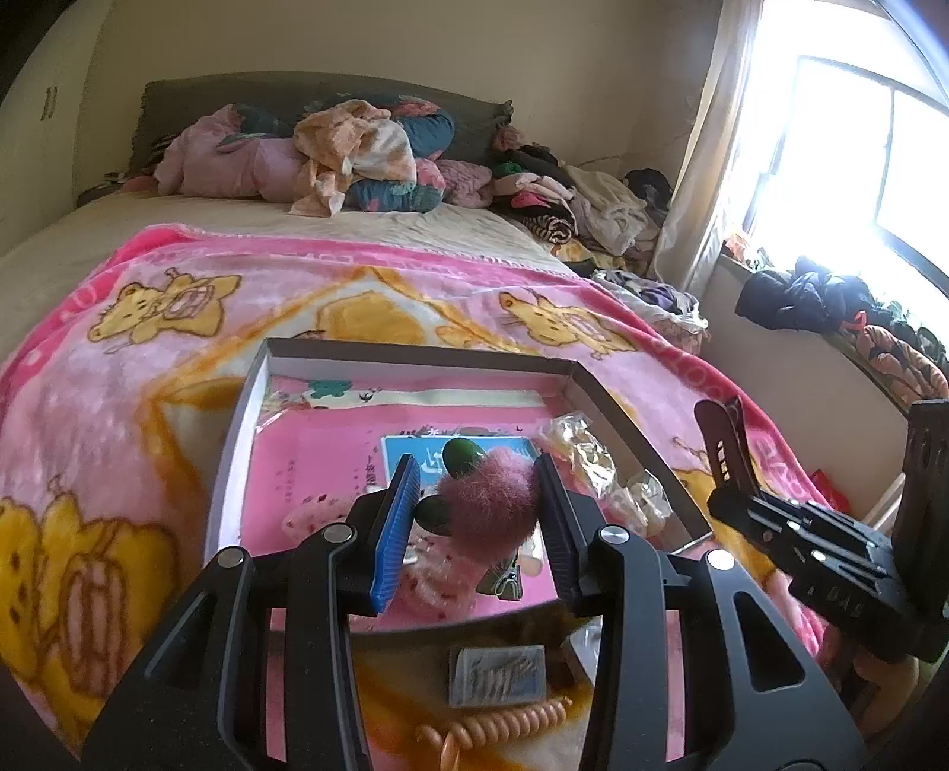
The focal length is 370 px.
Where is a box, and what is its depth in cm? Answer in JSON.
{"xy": [413, 368], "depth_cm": 31.7}
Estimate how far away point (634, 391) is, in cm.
42.6
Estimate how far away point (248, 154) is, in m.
0.835
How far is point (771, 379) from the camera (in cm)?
122.0
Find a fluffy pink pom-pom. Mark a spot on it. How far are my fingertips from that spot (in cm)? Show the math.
Where the fingertips would meet: pixel (472, 472), depth ~ 13.1 cm
Fluffy pink pom-pom: pixel (492, 504), depth ~ 9.8 cm
Forward = object depth - fingertip depth = 9.8 - 13.1 = -3.3 cm
Right of the fingertips ~ 0.6 cm
Down from the fingertips ~ 0.1 cm
Distance = sqrt(forward**2 + right**2 + down**2) = sqrt((-3.3)**2 + 0.6**2 + 0.1**2) = 3.4 cm
